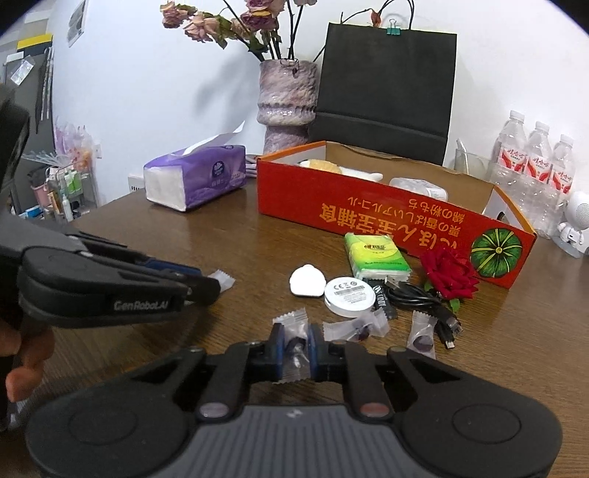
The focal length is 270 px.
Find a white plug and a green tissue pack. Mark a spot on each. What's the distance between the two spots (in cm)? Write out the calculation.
White plug: at (307, 281), depth ≈ 21.5 cm
Green tissue pack: at (376, 256), depth ≈ 23.5 cm
Offset across the image ≈ 6.5 cm
Depth offset = 23.5 - 21.5 = 2.0 cm
Straight-line distance = √(offset across the image² + depth offset²) = √(6.5² + 2.0²) = 6.8 cm
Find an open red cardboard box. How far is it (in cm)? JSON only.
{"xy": [368, 210], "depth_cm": 27.4}
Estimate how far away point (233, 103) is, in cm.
66.6
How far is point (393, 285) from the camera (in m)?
0.21
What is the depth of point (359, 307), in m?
0.20
